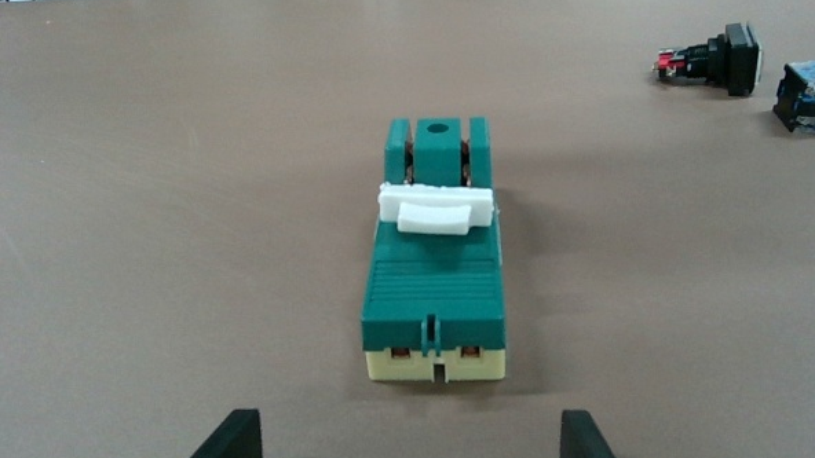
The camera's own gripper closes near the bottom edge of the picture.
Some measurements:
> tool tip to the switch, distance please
2.0 inches
